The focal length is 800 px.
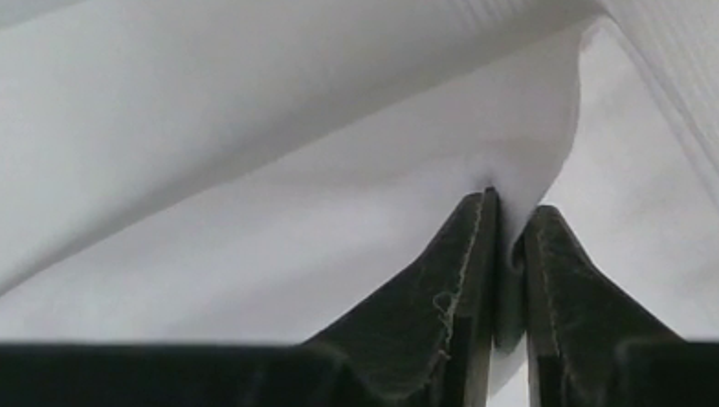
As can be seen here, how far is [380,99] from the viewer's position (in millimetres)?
249

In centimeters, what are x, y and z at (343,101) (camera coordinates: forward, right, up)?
(25.3, -0.4, 3.2)

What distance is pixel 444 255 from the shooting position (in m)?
0.110

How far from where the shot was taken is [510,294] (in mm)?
134

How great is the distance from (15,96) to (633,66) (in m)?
0.203

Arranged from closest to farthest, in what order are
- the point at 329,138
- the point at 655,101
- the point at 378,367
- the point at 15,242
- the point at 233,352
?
the point at 233,352
the point at 378,367
the point at 655,101
the point at 329,138
the point at 15,242

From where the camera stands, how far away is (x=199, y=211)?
11.12 inches

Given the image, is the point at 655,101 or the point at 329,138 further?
the point at 329,138

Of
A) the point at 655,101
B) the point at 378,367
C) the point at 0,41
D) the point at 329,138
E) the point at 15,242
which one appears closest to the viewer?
the point at 378,367

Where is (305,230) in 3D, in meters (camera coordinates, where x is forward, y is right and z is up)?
(0.268, -0.016, -0.008)

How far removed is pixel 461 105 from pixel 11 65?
0.150 m

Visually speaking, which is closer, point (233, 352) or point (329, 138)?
point (233, 352)

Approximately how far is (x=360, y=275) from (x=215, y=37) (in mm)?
89

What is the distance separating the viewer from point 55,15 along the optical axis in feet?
0.890

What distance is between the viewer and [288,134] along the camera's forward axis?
26.3cm

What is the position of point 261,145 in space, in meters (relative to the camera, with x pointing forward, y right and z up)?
(0.268, -0.030, 0.019)

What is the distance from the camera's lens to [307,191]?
0.264 m

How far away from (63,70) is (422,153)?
122 millimetres

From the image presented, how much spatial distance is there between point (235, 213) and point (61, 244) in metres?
0.071

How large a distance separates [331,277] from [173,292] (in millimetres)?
58

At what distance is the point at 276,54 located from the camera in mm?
253

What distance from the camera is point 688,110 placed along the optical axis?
0.220 m

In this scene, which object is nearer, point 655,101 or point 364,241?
point 655,101
